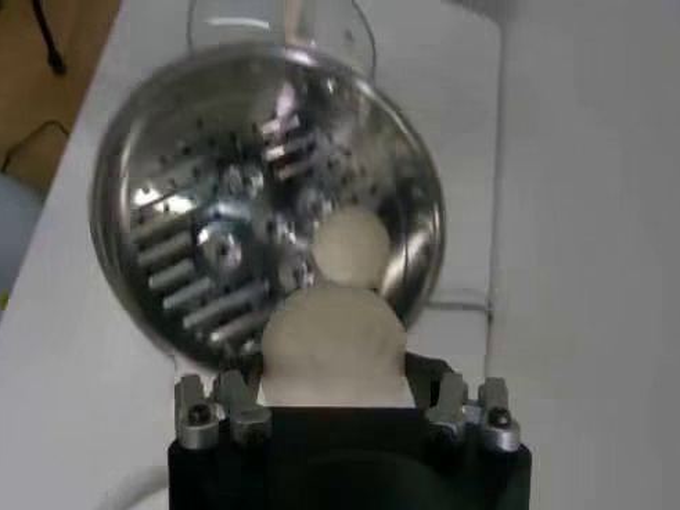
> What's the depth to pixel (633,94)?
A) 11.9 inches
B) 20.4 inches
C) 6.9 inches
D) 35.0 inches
B)
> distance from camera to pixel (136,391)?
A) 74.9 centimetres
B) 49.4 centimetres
B)
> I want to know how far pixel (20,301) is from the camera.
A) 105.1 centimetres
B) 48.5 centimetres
B)
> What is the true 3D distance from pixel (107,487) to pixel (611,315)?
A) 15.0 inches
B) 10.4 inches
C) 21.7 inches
C)
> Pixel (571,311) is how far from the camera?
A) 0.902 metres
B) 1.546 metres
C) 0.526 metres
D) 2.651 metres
C)
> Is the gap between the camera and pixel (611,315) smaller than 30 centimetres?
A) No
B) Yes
A)
